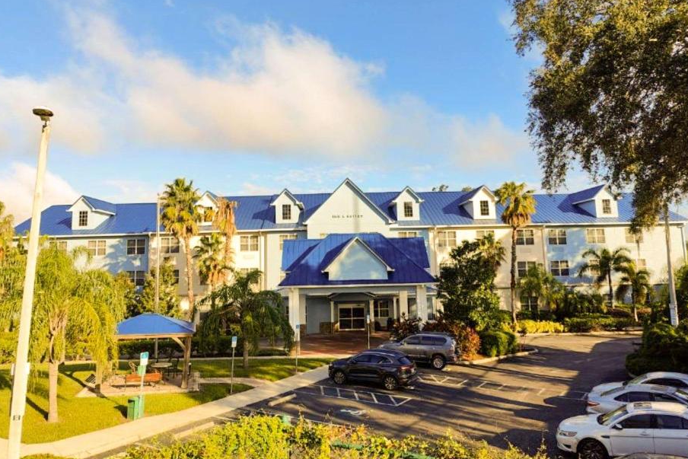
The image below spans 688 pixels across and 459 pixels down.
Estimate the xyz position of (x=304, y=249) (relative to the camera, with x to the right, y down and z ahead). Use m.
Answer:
(-3.26, 1.61, 40.08)

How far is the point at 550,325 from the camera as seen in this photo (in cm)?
4341

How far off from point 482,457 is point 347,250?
1138 inches

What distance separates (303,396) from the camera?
21.5 meters

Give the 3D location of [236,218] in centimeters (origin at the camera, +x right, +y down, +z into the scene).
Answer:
(-1090, -116, 4974)

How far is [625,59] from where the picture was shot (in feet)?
50.6

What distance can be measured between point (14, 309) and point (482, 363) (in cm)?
2373

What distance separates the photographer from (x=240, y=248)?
158 ft

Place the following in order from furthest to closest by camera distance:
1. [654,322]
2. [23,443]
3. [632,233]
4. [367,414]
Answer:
[654,322] → [632,233] → [367,414] → [23,443]

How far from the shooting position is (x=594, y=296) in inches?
1828

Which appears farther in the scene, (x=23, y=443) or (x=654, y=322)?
(x=654, y=322)

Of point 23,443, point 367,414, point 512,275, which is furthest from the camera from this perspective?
point 512,275

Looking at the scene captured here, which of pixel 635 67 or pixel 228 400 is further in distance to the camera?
pixel 228 400

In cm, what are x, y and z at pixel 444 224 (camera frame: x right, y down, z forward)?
(976, -53, 4788)

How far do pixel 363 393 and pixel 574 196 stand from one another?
133 ft

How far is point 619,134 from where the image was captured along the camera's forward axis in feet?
55.8

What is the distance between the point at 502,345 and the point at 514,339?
1.79 meters

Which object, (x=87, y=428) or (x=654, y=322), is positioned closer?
(x=87, y=428)

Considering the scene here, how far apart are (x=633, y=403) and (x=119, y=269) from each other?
45.5 meters

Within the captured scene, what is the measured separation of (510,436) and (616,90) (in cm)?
1157

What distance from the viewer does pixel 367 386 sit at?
2342 centimetres

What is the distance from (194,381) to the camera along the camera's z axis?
24.1 m

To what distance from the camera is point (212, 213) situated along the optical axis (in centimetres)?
4530
